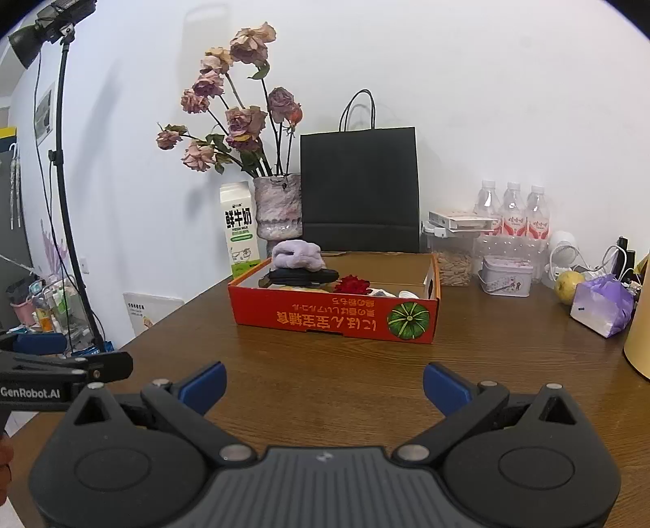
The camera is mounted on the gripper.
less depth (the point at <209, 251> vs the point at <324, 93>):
The point at <324, 93>
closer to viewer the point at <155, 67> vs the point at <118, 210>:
The point at <155, 67>
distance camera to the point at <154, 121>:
78.3cm
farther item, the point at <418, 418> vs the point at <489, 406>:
The point at <418, 418>
